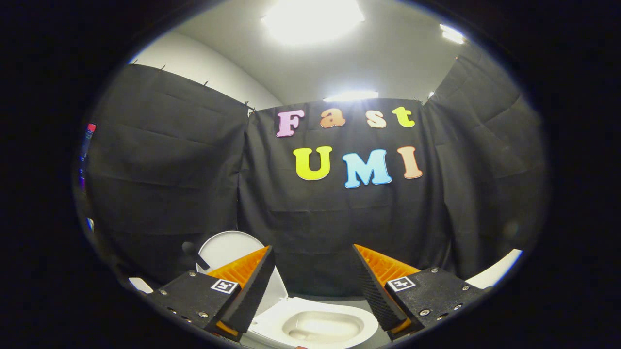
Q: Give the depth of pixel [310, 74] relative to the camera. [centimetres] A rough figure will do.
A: Somewhere near 236 centimetres.
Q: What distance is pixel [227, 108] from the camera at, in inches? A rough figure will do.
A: Roughly 51 inches.
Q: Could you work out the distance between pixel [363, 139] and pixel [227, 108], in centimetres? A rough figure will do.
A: About 140 centimetres, straight-line.
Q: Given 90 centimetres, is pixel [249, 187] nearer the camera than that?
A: No.
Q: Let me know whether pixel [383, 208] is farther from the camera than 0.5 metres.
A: Yes.
